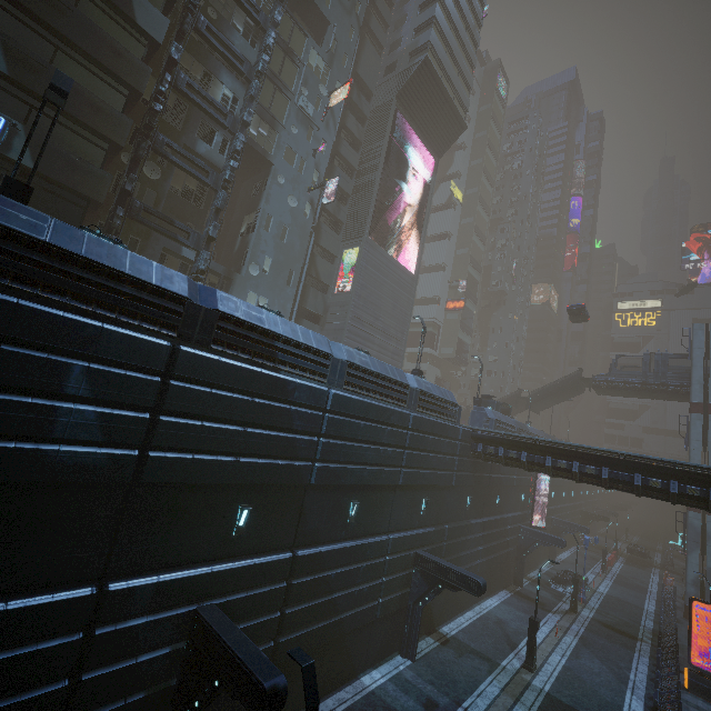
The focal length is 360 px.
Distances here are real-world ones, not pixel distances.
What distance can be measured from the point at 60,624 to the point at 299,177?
1130 inches

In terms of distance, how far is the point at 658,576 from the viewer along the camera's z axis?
43.9 metres

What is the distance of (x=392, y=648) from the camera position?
58.4 ft

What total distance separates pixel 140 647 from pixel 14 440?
6.11 m

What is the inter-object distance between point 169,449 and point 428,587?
15.1m

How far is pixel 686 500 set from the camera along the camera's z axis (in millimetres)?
16656

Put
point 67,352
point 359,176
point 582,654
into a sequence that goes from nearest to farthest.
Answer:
1. point 67,352
2. point 582,654
3. point 359,176

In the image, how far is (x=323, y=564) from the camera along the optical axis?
1378 cm

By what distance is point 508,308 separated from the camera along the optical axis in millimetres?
72125

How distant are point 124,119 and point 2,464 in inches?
663

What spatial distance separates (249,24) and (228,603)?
1332 inches

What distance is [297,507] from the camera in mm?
12992

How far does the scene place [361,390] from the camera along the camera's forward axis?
15.9 meters

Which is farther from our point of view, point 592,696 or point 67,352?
point 592,696

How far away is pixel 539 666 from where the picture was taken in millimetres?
19469

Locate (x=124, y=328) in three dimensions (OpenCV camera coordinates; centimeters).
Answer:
(-581, -69, 895)

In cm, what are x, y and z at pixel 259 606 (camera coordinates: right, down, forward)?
(-315, 820, 1164)

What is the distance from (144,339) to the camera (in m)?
8.91

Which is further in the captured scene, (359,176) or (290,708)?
(359,176)

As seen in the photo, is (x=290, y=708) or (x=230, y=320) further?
(x=290, y=708)

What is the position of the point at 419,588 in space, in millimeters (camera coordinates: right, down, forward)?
(3257, 11866, 18125)

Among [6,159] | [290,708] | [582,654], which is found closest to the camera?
[290,708]

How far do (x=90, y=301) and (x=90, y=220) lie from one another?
43.8 feet
